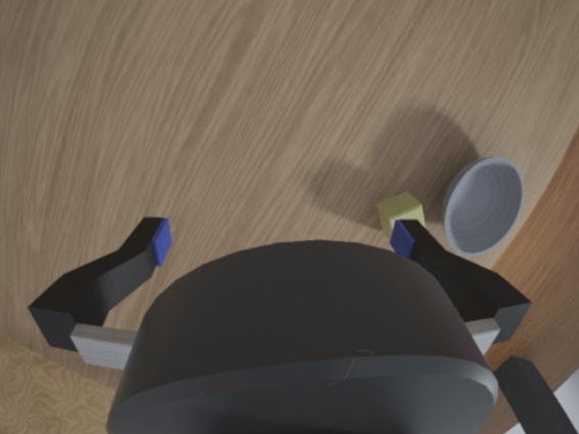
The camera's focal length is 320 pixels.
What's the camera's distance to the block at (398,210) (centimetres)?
Roughly 22.1cm

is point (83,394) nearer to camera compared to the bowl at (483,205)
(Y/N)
N

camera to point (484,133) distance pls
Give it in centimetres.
Roughly 22.5cm

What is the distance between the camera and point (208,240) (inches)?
Roughly 9.5in

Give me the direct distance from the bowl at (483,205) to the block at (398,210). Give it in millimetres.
Roughly 101mm

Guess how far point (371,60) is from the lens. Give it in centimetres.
Roughly 19.4cm

